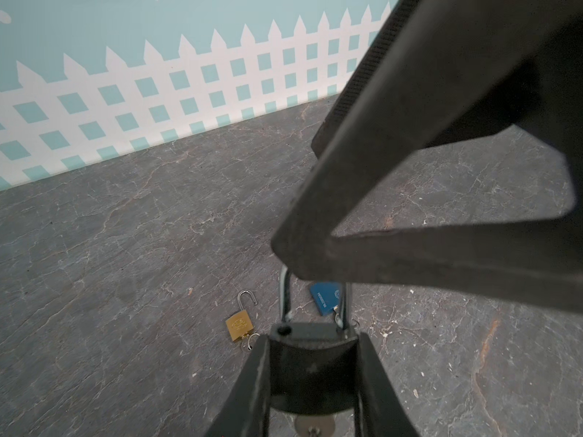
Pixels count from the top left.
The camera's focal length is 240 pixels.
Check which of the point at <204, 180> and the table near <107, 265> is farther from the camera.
point at <204, 180>

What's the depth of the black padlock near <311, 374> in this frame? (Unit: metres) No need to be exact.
0.08

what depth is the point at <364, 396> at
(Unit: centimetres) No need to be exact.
7

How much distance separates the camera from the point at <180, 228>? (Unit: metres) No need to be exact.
0.39

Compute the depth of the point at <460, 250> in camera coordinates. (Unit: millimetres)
46

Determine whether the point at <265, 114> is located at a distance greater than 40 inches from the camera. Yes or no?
no

